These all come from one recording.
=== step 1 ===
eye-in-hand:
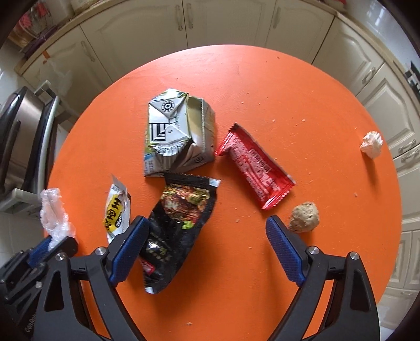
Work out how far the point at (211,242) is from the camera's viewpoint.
4.7 inches
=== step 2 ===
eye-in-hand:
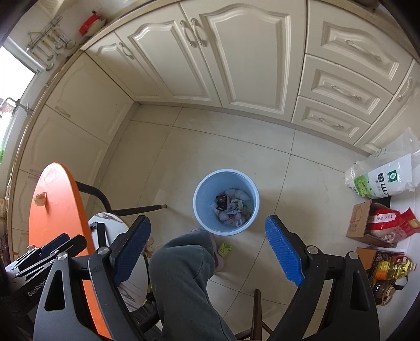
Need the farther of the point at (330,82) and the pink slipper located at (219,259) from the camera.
the pink slipper located at (219,259)
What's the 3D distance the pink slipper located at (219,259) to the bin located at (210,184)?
15.3 inches
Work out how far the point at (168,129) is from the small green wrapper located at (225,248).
33.8 inches
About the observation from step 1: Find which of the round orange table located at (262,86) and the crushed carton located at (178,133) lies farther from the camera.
the round orange table
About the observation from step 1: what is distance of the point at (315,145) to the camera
5.6 inches
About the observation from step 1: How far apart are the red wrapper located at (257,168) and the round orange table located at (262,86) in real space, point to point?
4.3 inches
